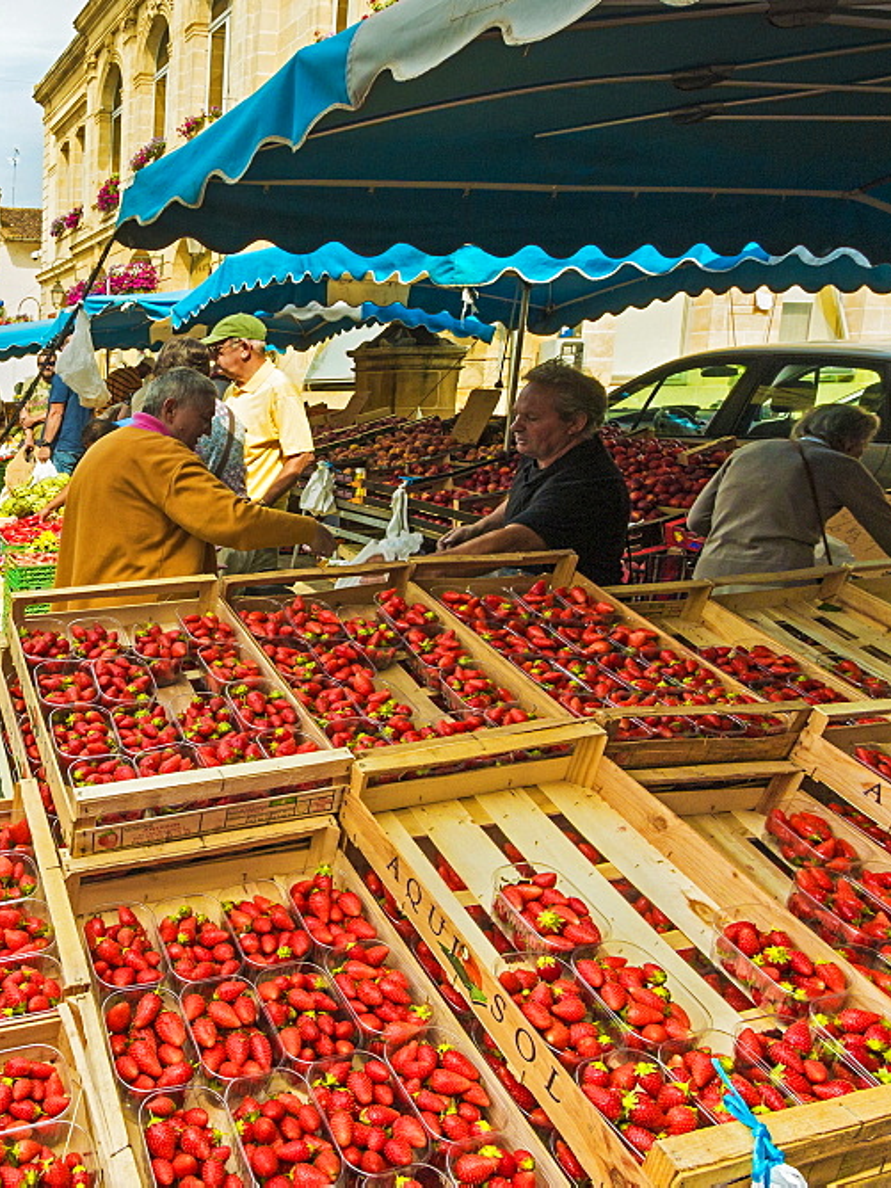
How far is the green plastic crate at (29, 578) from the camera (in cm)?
691.8
